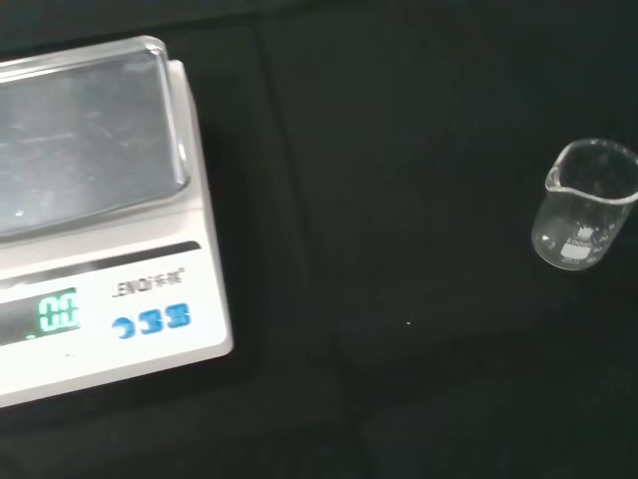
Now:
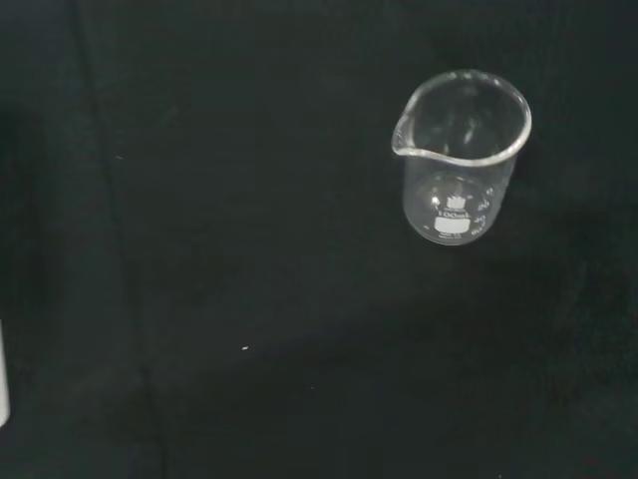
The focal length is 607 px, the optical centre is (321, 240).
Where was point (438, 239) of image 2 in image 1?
[558, 264]
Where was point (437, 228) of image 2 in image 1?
[562, 253]
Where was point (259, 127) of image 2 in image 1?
[417, 166]
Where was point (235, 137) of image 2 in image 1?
[398, 171]
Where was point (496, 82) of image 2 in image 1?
[624, 150]
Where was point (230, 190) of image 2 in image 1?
[395, 209]
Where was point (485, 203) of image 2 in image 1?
[606, 236]
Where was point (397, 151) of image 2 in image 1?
[548, 188]
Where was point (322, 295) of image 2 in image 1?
[467, 293]
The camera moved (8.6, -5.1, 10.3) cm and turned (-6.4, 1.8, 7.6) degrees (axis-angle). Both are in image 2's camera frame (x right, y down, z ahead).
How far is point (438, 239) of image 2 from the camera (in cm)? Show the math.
Match in image 1: (558, 264)
Lens distortion: small
Without the rotation = (558, 264) rotated by (6.4, -1.8, -7.6) degrees = (534, 166)
Parallax in x = 534 - 438 = 96 px
Pixels from centre = 534 - 321 = 213 px
Depth = (focal length · move right - pixels from centre · move ahead) / parallax = (607 · 8.6 - 213 · 10.3) / 96 = (5220.2 - 2193.9) / 96 = 3026.3 / 96 = 31.5 cm
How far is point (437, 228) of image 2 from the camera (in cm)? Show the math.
Match in image 1: (562, 253)
Lens distortion: small
Without the rotation = (562, 253) rotated by (6.4, -1.8, -7.6) degrees = (537, 155)
Parallax in x = 537 - 437 = 100 px
Pixels from centre = 537 - 321 = 216 px
Depth = (focal length · move right - pixels from centre · move ahead) / parallax = (607 · 8.6 - 216 · 10.3) / 100 = (5220.2 - 2224.8) / 100 = 2995.4 / 100 = 30.0 cm
